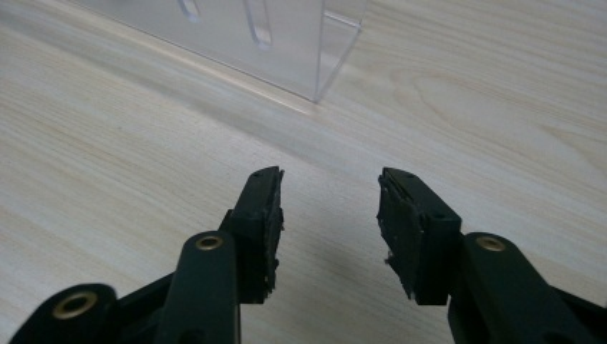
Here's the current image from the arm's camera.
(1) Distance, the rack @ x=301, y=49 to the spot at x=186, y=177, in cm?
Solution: approx 7.9cm
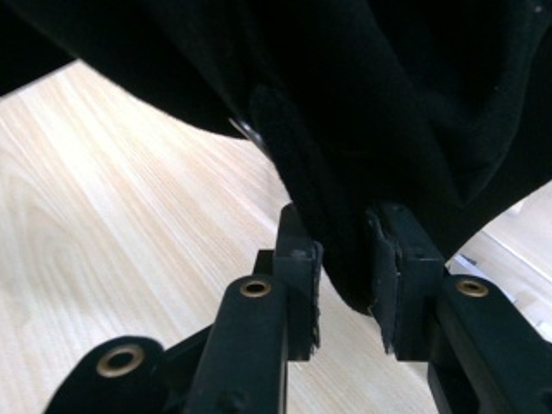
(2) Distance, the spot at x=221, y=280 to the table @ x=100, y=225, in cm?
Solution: approx 10.6cm
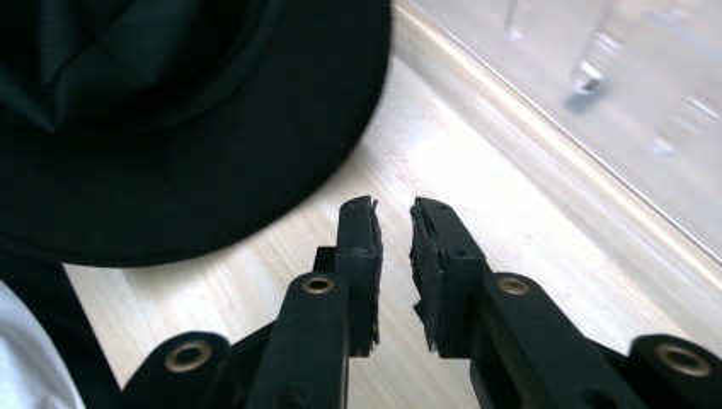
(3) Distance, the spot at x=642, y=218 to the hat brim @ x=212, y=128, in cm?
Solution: approx 20.8cm
